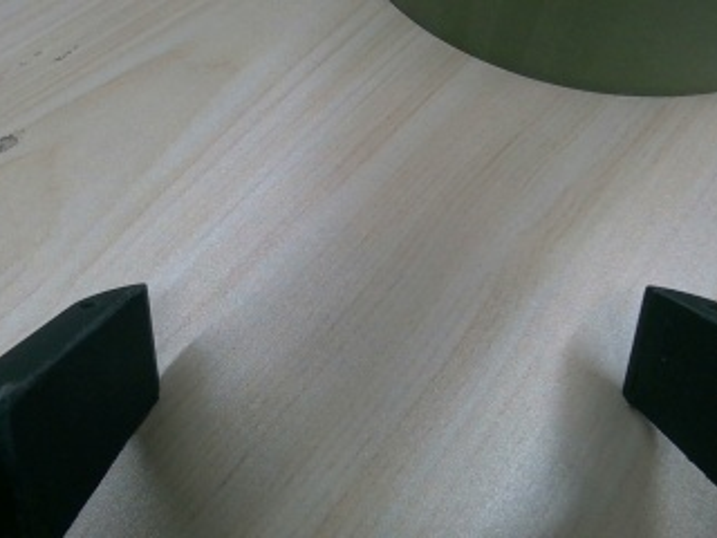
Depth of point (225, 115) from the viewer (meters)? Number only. 0.129
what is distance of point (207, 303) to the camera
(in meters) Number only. 0.105
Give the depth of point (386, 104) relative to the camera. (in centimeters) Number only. 13.2
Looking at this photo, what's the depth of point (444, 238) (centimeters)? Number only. 11.4
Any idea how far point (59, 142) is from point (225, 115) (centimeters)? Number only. 4.3
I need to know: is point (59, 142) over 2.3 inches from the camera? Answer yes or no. Yes
